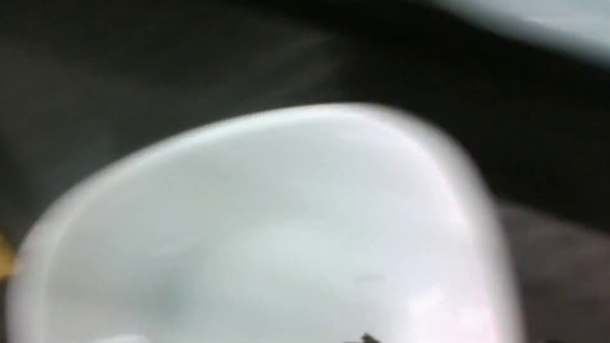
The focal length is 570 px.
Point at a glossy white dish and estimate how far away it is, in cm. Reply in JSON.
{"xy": [286, 233], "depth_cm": 18.0}
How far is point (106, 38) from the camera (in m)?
0.185
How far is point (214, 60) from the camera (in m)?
0.181
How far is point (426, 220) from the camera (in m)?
0.173
